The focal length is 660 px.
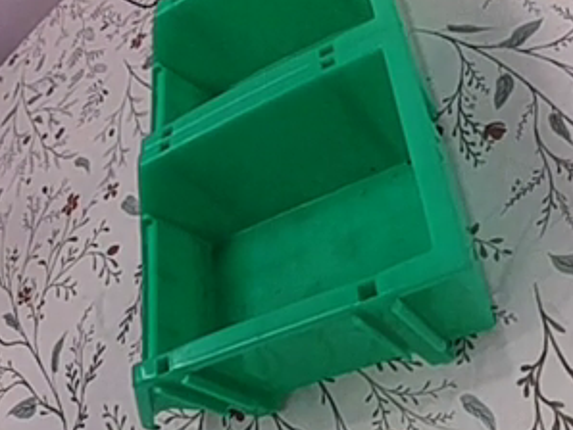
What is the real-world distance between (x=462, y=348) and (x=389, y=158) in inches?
4.10

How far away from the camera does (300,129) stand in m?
0.301

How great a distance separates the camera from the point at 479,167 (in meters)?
0.308

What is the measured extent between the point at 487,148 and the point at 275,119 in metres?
0.104

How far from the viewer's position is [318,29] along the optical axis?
397 mm

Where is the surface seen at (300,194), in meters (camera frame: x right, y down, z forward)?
(0.007, -0.010, 0.342)

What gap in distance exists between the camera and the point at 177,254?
0.344 metres

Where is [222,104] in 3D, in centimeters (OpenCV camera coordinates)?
(-3.0, -5.2, 30.3)

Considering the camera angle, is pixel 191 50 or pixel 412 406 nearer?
pixel 412 406

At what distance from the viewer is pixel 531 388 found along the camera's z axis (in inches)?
9.54

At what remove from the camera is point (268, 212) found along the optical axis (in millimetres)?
352

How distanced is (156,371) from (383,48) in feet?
0.521

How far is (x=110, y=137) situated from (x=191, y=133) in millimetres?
219

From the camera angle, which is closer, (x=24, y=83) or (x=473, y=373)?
(x=473, y=373)

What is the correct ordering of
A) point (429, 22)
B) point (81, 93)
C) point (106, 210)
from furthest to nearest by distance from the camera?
point (81, 93) → point (106, 210) → point (429, 22)

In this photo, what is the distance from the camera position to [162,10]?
38.3 cm

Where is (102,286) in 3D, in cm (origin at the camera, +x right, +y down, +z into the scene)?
(-12.1, 4.5, 41.8)

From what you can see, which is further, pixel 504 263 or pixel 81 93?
pixel 81 93

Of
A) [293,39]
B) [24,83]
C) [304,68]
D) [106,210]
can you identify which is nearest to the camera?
[304,68]

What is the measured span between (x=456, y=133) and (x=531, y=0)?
0.098 meters

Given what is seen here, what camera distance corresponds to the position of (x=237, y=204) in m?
0.344

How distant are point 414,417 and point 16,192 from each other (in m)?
0.422

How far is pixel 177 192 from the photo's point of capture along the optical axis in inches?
13.00
